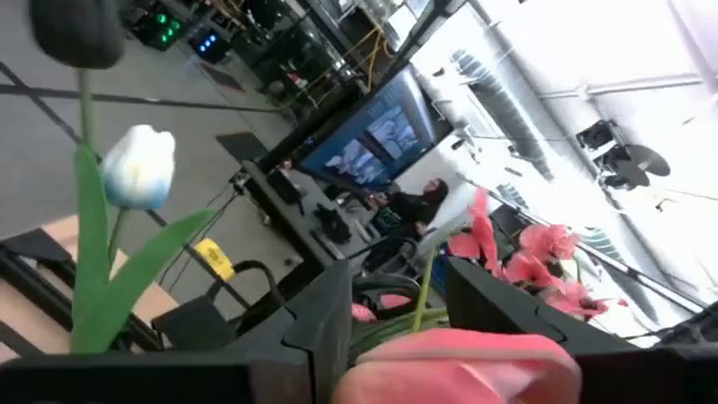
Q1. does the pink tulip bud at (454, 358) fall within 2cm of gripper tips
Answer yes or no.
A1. no

